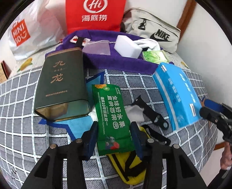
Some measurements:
Question: Please report the distance between the lens and the green snack packet at 113,120. Use centimetres. Just the number.
Answer: 12.1

Question: Which is farther away in this picture, the black strap clip at 152,115 or the dark green tin at 62,86?
Answer: black strap clip

Question: please estimate depth for the spot at pixel 114,53
Use centimetres. Just the number.
Answer: 23.8

